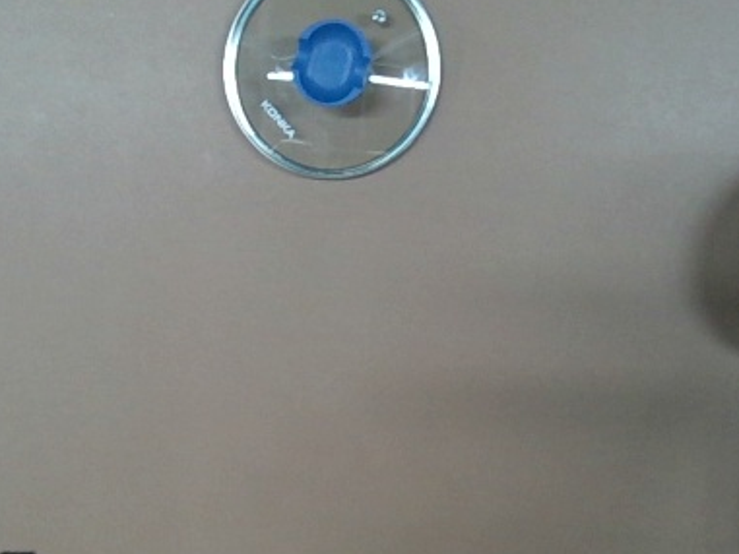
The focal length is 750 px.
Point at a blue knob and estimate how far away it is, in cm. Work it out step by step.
Pixel: (334, 49)
Opposite edges: (332, 20), (332, 105)
Size in the image = 105 - 20 = 85 px
Physical size ≈ 6.0 cm
Depth = focal length × physical size / size in the image = 750 × 6.0 / 85 = 52.9 cm
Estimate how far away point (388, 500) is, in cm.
66.8
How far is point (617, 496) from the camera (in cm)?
66.3
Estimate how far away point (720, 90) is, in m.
0.601
